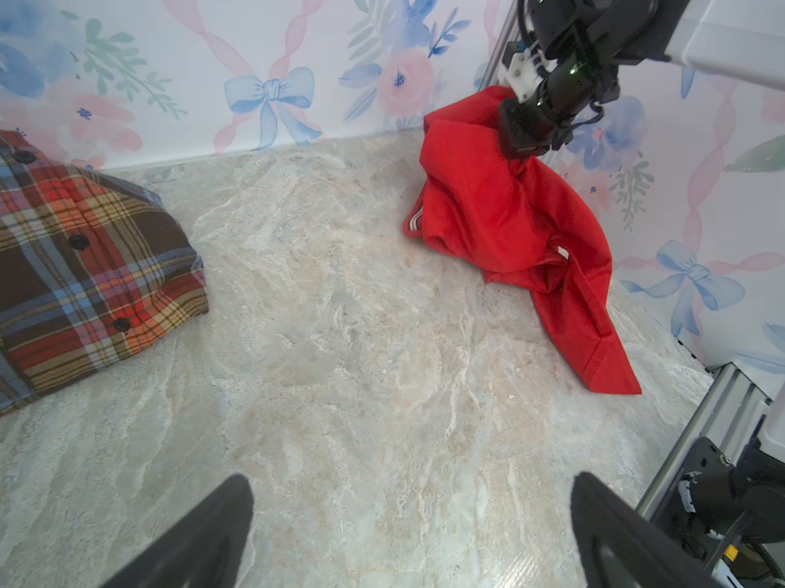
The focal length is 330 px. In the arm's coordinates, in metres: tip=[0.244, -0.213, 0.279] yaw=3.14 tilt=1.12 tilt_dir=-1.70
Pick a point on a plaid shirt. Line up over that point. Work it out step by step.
Plaid shirt: at (77, 268)
Where the gripper would land: (332, 541)
Gap right in the image ~ -0.251 m
Gap up in the image ~ 0.182 m
Image right, in the arm's axes = (cos(yaw), sin(yaw)) = (cos(3.14), sin(3.14)) = (-1.000, 0.002)
Image up, in the arm's axes = (-sin(yaw), cos(yaw)) = (-0.002, -1.000)
Move = gap right * image right + gap up * image up = -0.251 * (-1.000, 0.002) + 0.182 * (-0.002, -1.000) = (0.251, -0.183) m
New position = tip + move = (0.244, -0.213) + (0.251, -0.183) = (0.495, -0.396) m
Length of the move = sqrt(0.251**2 + (-0.183)**2) = 0.311 m
Already lined up (within 0.02 m)? 0.311 >= 0.02, so no
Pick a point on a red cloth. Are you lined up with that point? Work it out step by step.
Red cloth: at (496, 213)
Where the gripper would land: (332, 541)
Gap right in the image ~ 0.180 m
Gap up in the image ~ 0.367 m
Image right, in the arm's axes = (cos(yaw), sin(yaw)) = (cos(3.14), sin(3.14)) = (-1.000, 0.002)
Image up, in the arm's axes = (-sin(yaw), cos(yaw)) = (-0.002, -1.000)
Move = gap right * image right + gap up * image up = 0.180 * (-1.000, 0.002) + 0.367 * (-0.002, -1.000) = (-0.181, -0.367) m
New position = tip + move = (0.244, -0.213) + (-0.181, -0.367) = (0.063, -0.580) m
Length of the move = sqrt((-0.181)**2 + (-0.367)**2) = 0.409 m
Lined up (within 0.02 m)? 0.409 >= 0.02, so no
